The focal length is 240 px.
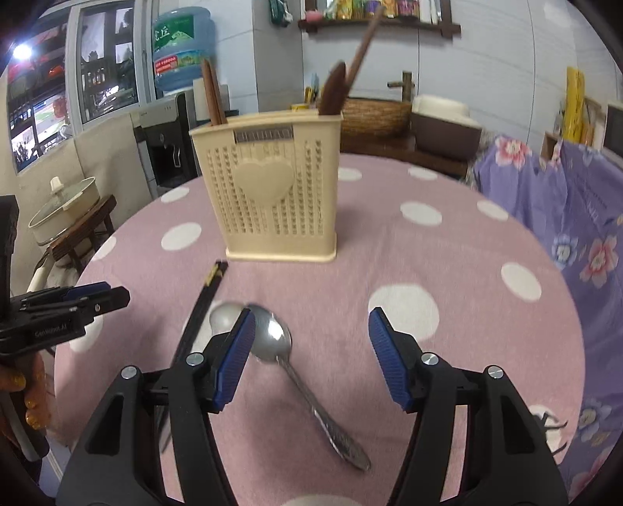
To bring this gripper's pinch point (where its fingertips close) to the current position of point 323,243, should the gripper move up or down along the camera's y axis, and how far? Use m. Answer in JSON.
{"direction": "up", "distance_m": 0.045}

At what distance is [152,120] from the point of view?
0.718m

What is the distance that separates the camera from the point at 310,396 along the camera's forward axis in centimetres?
15.1

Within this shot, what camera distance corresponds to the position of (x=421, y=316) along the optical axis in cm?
20.2

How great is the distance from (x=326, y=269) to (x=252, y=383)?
0.463 feet

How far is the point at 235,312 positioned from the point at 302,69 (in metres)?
1.271

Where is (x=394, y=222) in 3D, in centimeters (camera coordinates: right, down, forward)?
(11.8, -4.2, 32.9)

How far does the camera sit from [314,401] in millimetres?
148

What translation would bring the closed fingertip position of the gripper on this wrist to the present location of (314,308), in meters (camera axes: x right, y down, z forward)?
(0.001, 0.016, 0.089)

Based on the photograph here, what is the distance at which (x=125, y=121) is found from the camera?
70.1cm

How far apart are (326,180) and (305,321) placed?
5.01 inches

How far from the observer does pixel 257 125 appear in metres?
0.177

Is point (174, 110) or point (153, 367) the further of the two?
point (174, 110)

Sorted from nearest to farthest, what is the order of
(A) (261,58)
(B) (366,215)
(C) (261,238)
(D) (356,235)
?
(C) (261,238), (D) (356,235), (B) (366,215), (A) (261,58)

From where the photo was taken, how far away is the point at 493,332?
0.175m

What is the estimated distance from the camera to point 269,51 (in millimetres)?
744

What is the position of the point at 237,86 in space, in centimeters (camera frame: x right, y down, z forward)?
(-31.5, -69.8, 80.2)

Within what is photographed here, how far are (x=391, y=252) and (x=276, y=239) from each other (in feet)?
0.449

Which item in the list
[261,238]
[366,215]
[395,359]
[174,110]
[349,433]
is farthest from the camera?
[174,110]

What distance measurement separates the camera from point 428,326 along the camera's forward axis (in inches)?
7.58

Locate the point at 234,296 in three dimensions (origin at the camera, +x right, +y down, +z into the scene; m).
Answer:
(-0.079, 0.045, 0.233)

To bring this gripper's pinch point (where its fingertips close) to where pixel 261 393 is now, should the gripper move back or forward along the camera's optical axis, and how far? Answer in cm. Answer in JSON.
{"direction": "forward", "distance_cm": 2.4}

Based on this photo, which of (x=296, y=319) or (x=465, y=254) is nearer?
(x=296, y=319)

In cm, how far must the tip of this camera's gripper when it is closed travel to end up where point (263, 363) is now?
8.1

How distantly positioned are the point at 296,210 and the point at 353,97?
977 millimetres

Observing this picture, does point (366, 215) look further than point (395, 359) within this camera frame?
Yes

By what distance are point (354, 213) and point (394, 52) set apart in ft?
3.313
